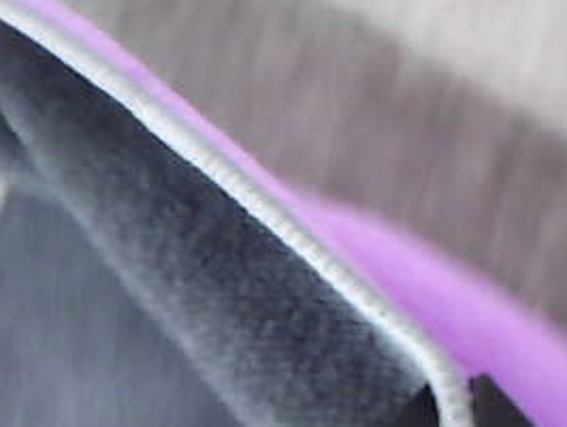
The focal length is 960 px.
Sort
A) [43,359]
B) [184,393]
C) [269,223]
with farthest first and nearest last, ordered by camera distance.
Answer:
[43,359]
[184,393]
[269,223]

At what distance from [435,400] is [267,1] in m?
0.161

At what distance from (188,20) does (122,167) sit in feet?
0.296

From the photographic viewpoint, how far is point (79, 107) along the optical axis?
7.77 inches

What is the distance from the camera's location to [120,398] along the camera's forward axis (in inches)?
9.87

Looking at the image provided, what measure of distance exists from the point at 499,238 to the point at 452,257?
0.011m

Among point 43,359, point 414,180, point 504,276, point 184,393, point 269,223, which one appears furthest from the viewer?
point 43,359

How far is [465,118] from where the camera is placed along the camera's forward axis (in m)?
0.202

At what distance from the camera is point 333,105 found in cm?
22.8

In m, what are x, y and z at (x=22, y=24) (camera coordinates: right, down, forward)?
(-0.042, -0.031, 0.168)

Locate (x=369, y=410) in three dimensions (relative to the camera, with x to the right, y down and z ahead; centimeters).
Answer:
(1.4, 3.2, 15.5)

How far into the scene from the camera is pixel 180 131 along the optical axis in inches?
5.91

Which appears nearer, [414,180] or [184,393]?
[414,180]

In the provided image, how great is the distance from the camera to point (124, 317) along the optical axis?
10.10 inches

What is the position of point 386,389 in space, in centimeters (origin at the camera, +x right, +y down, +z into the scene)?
(1.6, 2.8, 15.2)

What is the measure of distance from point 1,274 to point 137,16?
84 millimetres

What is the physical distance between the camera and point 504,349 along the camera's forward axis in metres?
0.165

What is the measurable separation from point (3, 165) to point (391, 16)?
91 millimetres

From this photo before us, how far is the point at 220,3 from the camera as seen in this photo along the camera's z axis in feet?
0.867

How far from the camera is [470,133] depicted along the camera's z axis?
20.0 cm

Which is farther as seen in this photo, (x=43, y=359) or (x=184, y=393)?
(x=43, y=359)

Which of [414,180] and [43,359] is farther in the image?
[43,359]
